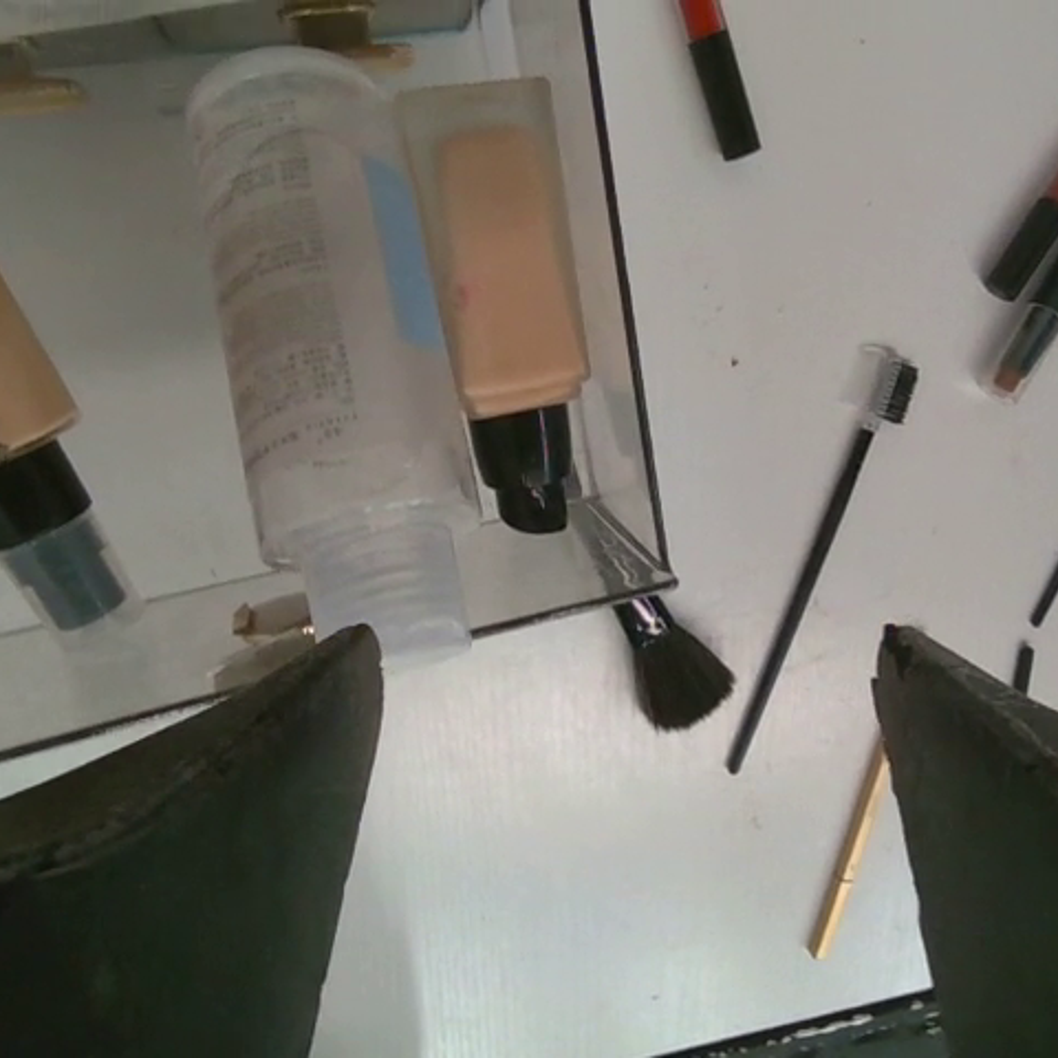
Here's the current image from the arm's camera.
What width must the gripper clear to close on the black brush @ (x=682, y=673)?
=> ~2.7 cm
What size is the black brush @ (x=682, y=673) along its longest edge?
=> ~4.6 cm
